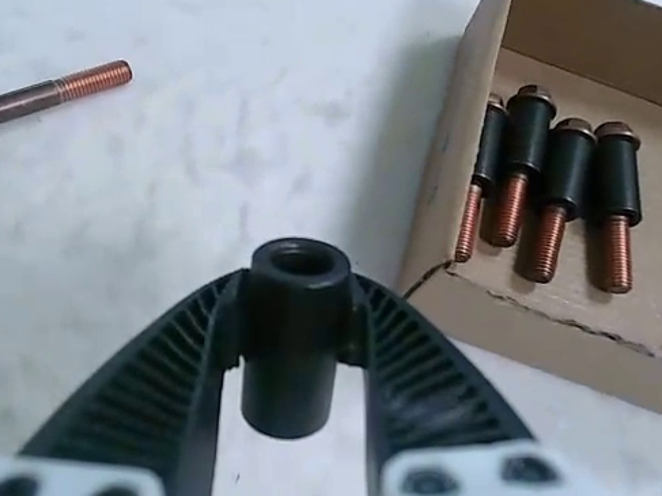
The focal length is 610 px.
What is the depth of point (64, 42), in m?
0.26
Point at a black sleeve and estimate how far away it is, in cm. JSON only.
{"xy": [288, 337], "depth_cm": 12.2}
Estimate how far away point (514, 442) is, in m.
0.08
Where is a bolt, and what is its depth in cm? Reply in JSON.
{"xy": [22, 102], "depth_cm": 22.5}
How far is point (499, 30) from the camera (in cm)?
23.0
